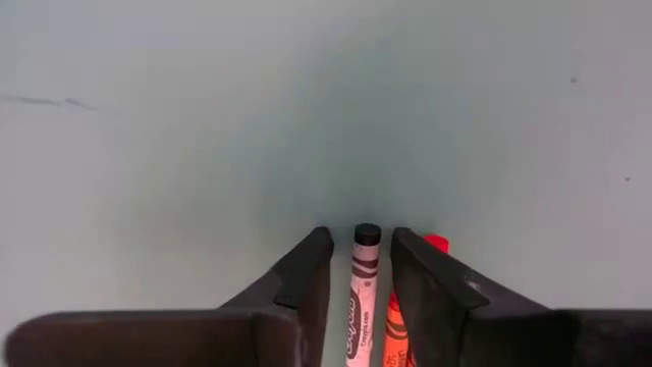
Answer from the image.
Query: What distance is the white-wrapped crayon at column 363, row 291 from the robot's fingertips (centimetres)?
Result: ~1.5 centimetres
